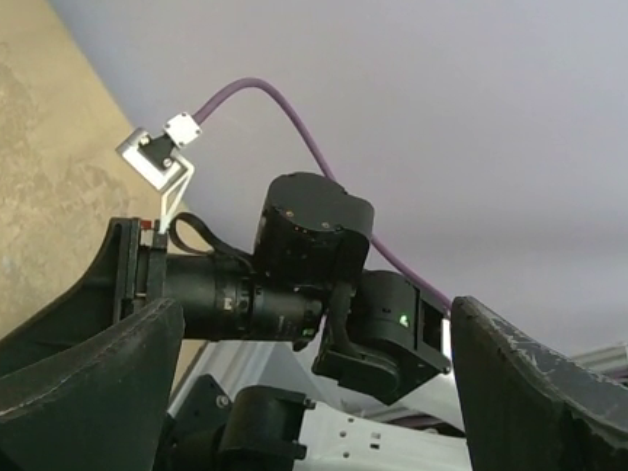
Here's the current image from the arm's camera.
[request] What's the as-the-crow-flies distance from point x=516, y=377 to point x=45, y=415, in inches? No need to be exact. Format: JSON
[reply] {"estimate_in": 3}
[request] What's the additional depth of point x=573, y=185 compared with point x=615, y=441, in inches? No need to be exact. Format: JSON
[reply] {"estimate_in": 23}
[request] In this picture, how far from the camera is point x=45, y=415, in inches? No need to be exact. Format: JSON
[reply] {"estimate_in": 3}
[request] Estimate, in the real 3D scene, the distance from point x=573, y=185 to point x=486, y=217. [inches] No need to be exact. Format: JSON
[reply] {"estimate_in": 4}
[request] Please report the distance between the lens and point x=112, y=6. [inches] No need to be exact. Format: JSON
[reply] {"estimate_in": 26}
